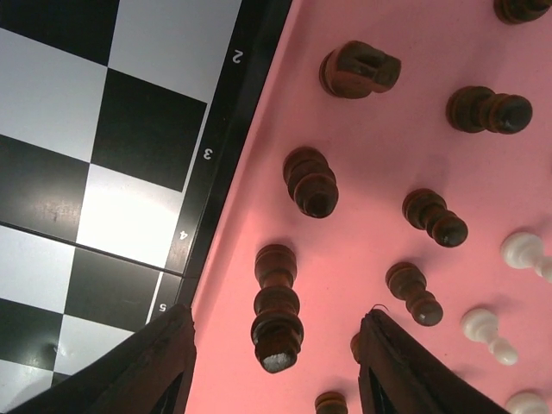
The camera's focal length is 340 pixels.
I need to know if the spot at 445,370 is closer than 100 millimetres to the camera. yes
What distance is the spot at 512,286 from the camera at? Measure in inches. 5.9 inches
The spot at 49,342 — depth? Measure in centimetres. 13.8 centimetres
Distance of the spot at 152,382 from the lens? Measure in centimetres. 6.6 centimetres
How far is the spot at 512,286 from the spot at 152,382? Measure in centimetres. 15.4 centimetres
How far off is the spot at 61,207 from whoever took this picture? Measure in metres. 0.118 metres
